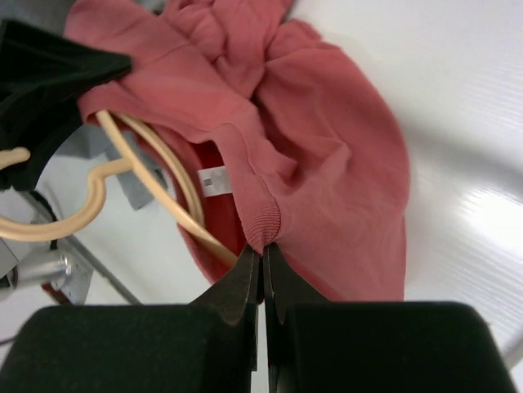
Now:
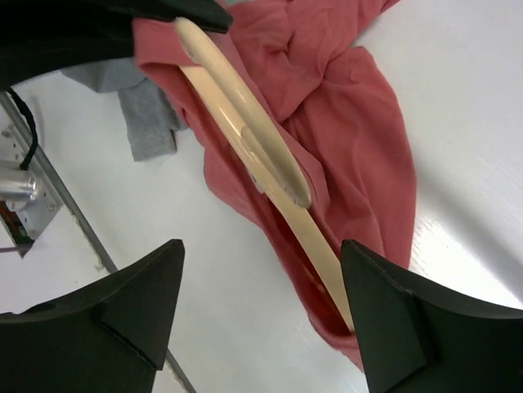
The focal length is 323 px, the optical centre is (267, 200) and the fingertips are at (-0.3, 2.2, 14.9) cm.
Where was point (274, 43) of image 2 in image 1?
[211, 51]
